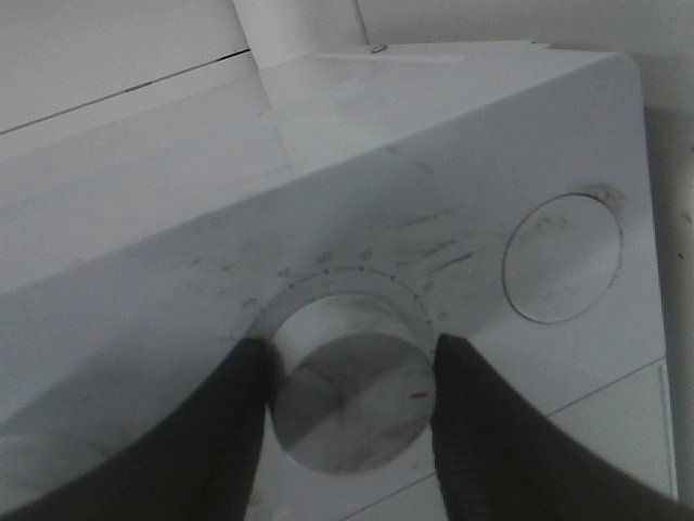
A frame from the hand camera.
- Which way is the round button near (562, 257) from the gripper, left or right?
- right
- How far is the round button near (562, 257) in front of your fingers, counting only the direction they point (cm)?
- 2.7 centimeters
